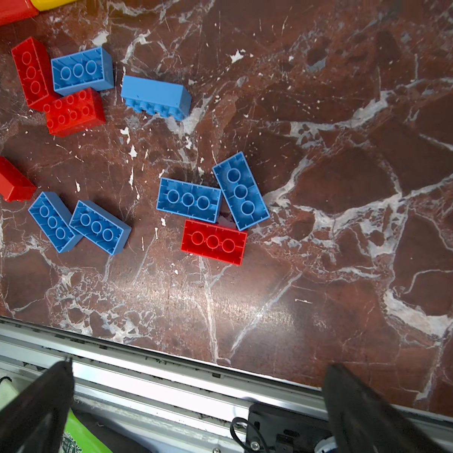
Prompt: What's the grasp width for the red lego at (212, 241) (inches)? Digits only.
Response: 1.2

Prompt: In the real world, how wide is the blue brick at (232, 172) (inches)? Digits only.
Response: 1.3

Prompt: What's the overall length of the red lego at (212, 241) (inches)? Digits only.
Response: 2.5

